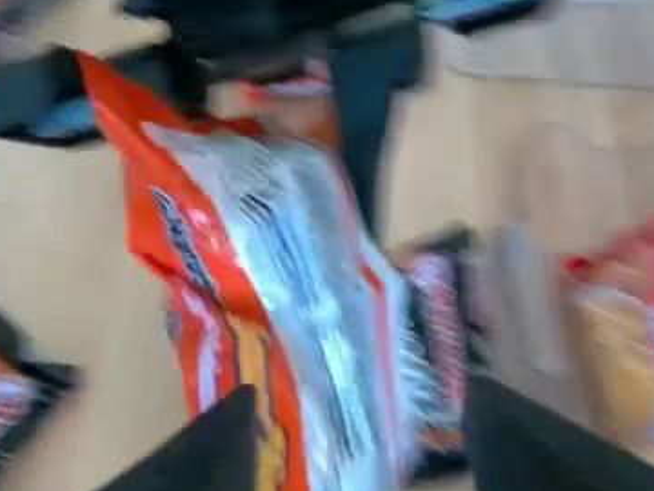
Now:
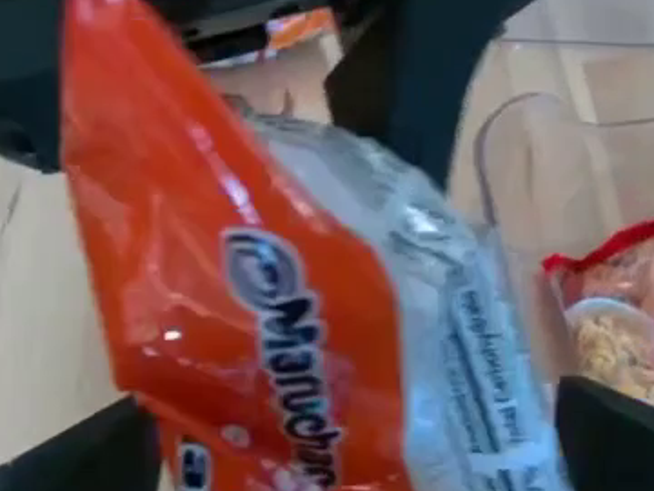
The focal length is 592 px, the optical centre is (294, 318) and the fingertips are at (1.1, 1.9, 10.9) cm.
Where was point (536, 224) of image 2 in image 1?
[557, 229]
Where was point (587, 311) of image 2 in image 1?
[595, 300]
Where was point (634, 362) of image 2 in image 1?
[630, 339]
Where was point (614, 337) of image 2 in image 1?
[616, 320]
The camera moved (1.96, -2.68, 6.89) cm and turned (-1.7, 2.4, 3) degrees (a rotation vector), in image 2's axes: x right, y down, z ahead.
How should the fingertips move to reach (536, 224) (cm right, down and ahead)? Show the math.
Match in image 1: (557, 229)
Lens distortion: small
With the camera's turn undone = (557, 229) rotated by (1.7, -2.4, -3) degrees = (524, 200)
Parallax in y = 200 - 224 = -24 px
Pixels from centre = 200 - 318 = -118 px
Depth = (focal length * move down - pixels from centre * move ahead) / parallax = (592 * (-2.68) - (-118) * 6.89) / (-24) = (-1586.56 - (-813.02)) / (-24) = -773.54 / (-24) = 32.2 cm
Right of the camera ~ 13.3 cm
Down from the camera ~ -5.2 cm
Offset = (right, down, depth) - fingertips = (13.3, -5.2, 32.2) - (1.1, 1.9, 10.9) = (12.2, -7.1, 21.3) cm
Would closing now pinch that exact spot? no
